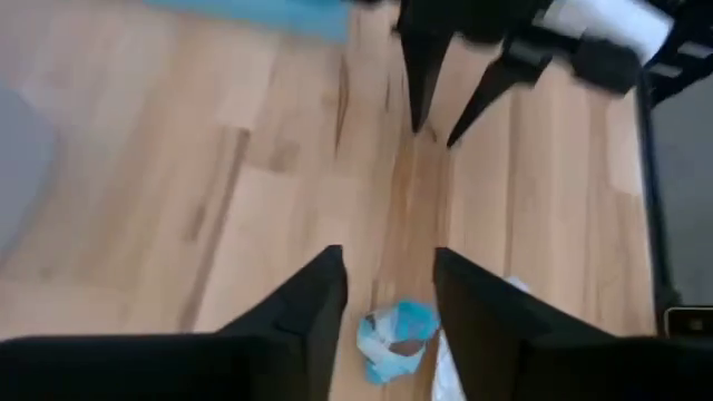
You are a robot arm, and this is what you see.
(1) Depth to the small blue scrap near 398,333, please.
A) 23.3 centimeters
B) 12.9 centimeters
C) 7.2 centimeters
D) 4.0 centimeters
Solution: A)
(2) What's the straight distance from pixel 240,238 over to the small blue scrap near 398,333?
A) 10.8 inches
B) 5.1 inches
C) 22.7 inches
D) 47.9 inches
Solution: B)
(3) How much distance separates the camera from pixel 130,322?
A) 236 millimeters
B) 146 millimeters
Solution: A)
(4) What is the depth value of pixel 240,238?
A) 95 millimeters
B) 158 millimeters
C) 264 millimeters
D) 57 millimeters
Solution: C)
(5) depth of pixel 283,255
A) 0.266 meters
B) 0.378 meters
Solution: A)
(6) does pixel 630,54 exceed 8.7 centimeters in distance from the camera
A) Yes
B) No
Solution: A)
